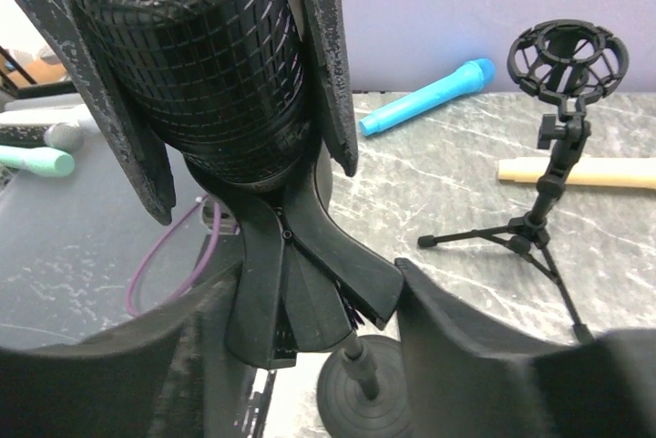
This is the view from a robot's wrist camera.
**How far must I translate sideways so my jaws align with the round-based holder at (357, 417)?
A: 0.023m left B: 0.023m right**
B

**what is distance of the round-based holder at (357, 417) to the camera
A: 1.163m B: 2.044m C: 0.377m D: 0.662m**
C

